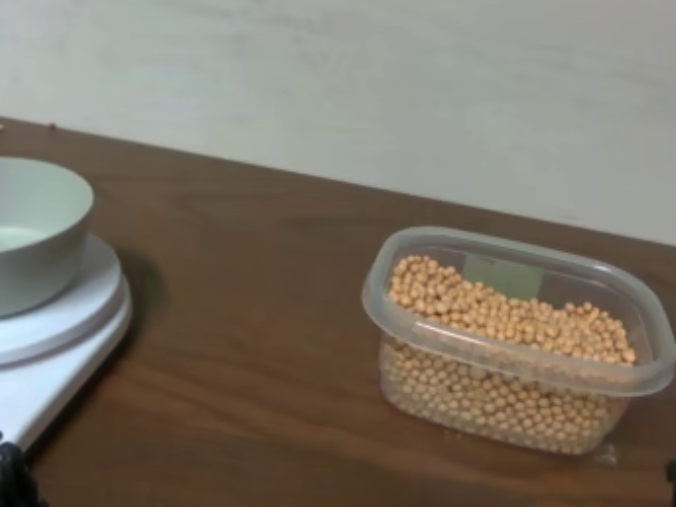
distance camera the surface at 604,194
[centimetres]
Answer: 58.9
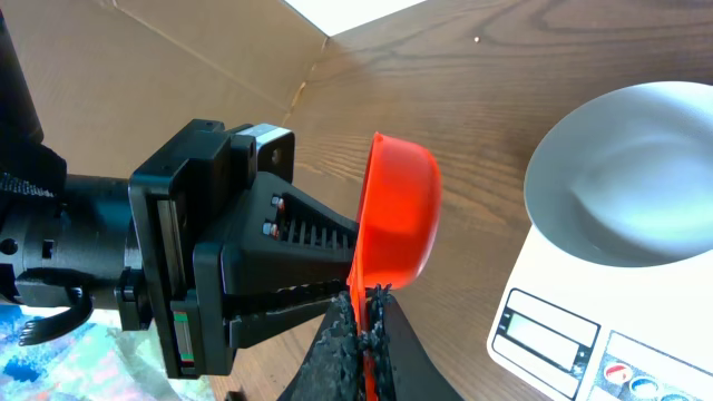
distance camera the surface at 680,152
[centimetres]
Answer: 22.9
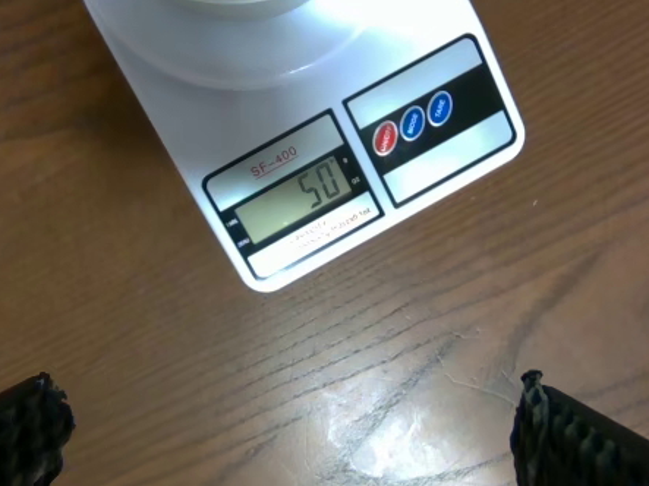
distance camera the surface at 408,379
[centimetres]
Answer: 24.8
